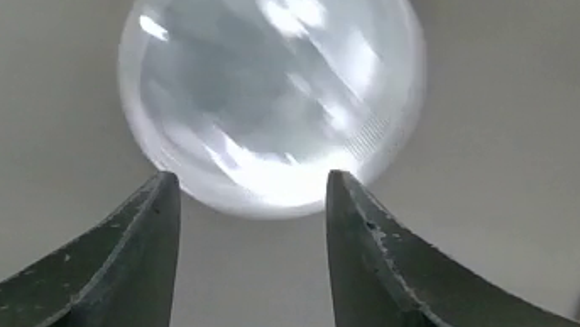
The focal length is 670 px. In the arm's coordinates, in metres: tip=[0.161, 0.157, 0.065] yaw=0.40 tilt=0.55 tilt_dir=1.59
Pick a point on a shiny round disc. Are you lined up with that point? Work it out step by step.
Shiny round disc: pixel (274, 63)
Going straight down, the gripper lands at: (213, 105)
Error right in the picture ≈ 0.018 m
Error up in the picture ≈ 0.012 m
Picture right, in the arm's axes = (cos(yaw), sin(yaw)) = (cos(0.40), sin(0.40)) = (0.921, 0.389)
Picture up, in the arm's axes = (-sin(yaw), cos(yaw)) = (-0.389, 0.921)
Move = error right * picture right + error up * picture up = 0.018 * (0.921, 0.389) + 0.012 * (-0.389, 0.921) = (0.012, 0.018) m
Goal = tip + move = (0.161, 0.157) + (0.012, 0.018) = (0.173, 0.175) m
Length of the move = sqrt(0.012^2 + 0.018^2) = 0.022 m
Lined up (within 0.02 m)? 0.022 >= 0.02, so no
